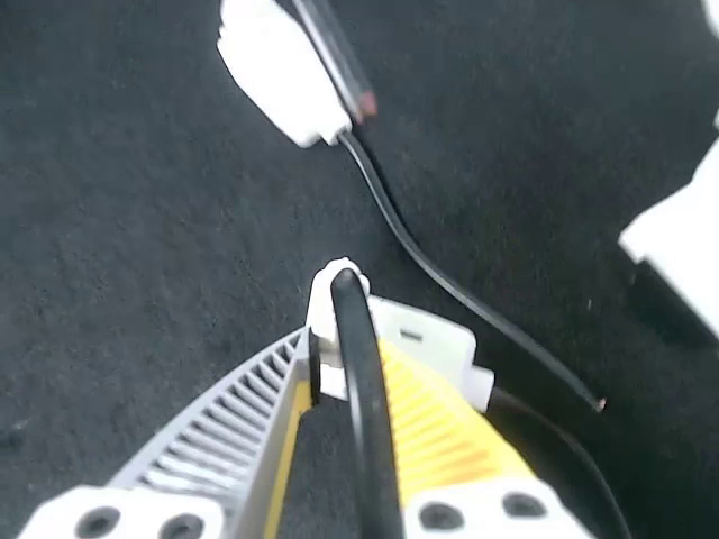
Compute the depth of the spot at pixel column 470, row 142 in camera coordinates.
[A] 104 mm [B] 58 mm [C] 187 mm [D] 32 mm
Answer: C
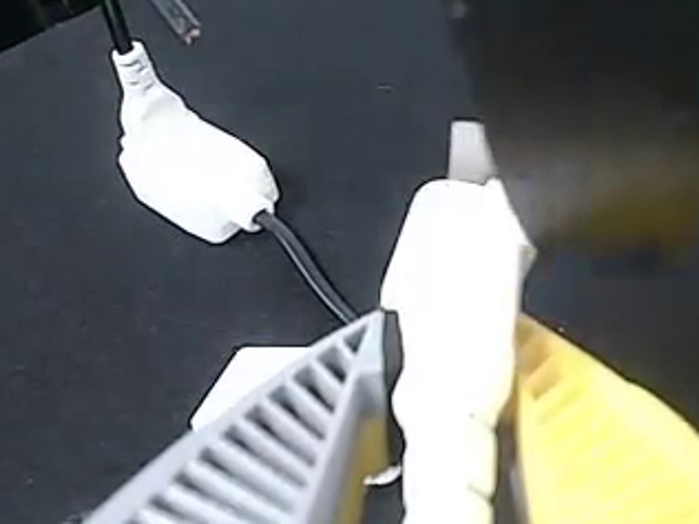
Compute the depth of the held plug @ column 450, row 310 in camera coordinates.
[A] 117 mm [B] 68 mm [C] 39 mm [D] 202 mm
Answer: A
